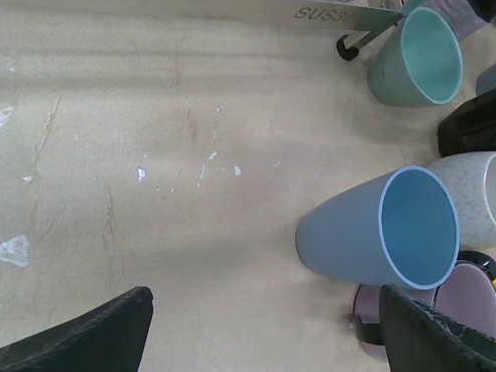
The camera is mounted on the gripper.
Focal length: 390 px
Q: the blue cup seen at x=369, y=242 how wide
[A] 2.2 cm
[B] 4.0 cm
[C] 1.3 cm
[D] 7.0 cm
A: D
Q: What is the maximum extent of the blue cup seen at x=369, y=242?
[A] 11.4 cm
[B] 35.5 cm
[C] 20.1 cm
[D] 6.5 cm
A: A
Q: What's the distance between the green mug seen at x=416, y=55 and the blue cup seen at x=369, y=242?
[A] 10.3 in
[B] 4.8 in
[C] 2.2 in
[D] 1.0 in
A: A
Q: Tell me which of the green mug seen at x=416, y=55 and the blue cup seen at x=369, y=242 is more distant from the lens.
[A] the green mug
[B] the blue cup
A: A
